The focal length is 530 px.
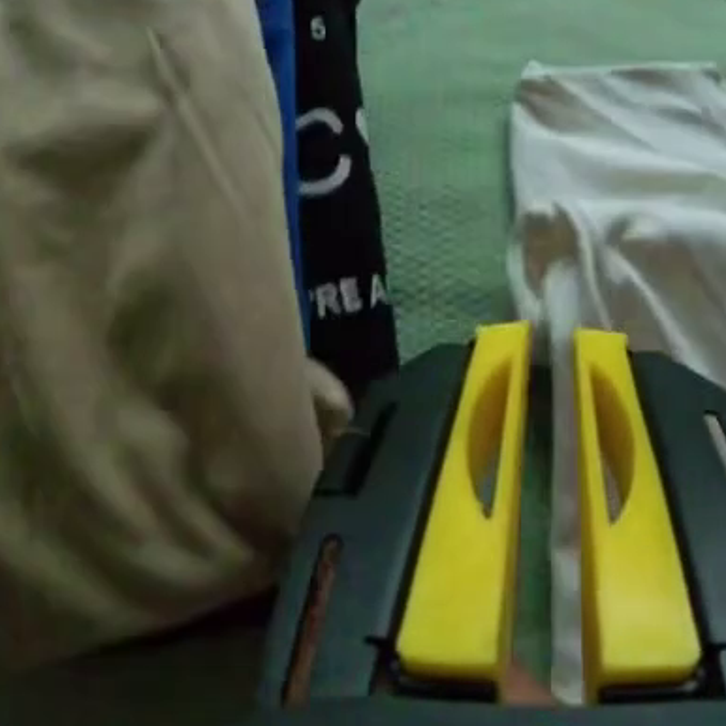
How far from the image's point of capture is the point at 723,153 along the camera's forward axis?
1.101 ft

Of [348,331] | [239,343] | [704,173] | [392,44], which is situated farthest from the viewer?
[392,44]

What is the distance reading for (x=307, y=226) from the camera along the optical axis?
10.74 inches

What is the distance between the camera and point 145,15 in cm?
22.7

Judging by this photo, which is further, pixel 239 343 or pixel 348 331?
pixel 348 331

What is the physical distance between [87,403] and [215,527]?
0.237 feet

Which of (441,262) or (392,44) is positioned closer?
(441,262)

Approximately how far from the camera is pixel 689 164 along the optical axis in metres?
0.332

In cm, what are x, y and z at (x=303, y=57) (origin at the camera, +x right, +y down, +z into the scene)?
(-4.4, -17.0, 28.0)

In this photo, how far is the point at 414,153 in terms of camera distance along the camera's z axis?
369 mm

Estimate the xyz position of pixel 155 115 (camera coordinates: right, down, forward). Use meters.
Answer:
(-0.100, -0.107, 0.224)

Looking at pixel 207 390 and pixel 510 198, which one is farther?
pixel 510 198

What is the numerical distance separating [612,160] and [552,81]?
9.7 centimetres

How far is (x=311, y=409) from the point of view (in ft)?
0.713

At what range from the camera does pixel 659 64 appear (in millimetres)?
378

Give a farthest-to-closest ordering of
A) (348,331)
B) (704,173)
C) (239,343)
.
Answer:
(704,173), (348,331), (239,343)

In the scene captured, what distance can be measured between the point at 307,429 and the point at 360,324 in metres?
0.079

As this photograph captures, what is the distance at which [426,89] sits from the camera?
39.3 cm

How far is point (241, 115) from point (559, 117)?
258mm

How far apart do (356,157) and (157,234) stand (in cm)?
12.1

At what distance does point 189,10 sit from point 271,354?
180 mm

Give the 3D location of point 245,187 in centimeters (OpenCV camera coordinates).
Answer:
(-5.3, -7.3, 22.3)

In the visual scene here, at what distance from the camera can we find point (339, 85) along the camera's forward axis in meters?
0.285
